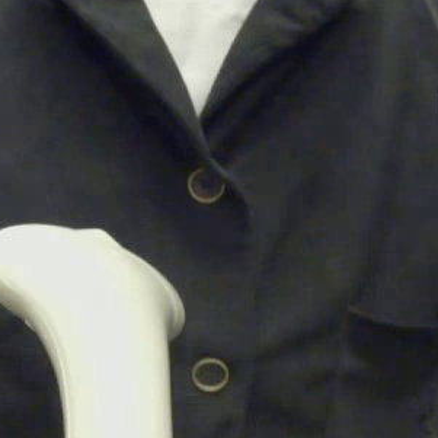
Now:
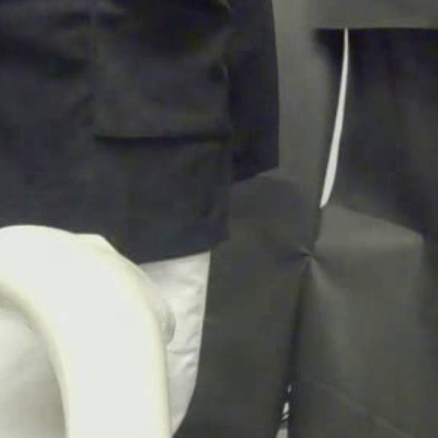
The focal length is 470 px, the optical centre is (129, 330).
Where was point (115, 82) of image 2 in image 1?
[356, 424]
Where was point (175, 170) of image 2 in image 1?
out of view
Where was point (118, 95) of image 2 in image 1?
[356, 436]
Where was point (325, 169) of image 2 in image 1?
out of view
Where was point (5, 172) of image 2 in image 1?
out of view
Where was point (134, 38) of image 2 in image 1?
[378, 379]
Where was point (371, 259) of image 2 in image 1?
out of view
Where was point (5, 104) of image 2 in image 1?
out of view
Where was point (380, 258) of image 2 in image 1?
out of view
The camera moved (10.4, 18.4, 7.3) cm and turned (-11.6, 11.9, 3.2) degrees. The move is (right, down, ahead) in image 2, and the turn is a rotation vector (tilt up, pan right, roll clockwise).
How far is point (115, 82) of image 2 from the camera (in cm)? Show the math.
Same point in image 1: (356, 424)
Lens distortion: too large to triangulate
Estimated depth ≈ 25.6 cm
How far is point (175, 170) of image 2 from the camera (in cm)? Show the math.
Same point in image 1: out of view, so can't triangulate
Estimated depth ≈ 29.0 cm
